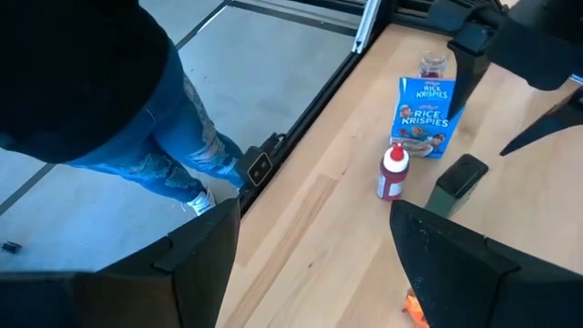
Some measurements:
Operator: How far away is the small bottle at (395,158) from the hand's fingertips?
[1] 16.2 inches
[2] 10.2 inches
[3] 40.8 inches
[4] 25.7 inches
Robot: [2]
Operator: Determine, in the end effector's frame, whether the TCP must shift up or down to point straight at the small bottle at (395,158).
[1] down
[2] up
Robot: [1]
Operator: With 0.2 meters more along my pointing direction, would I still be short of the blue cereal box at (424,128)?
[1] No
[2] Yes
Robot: [2]
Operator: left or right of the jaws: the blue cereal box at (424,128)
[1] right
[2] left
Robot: [1]
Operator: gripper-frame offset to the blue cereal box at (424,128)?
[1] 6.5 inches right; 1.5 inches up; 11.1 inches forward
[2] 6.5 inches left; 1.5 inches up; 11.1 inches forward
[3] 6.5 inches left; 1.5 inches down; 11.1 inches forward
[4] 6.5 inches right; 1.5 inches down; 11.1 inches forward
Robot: [4]
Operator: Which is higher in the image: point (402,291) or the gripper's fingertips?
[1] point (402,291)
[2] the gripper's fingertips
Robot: [2]
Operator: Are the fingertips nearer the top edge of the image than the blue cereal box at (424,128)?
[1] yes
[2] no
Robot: [2]
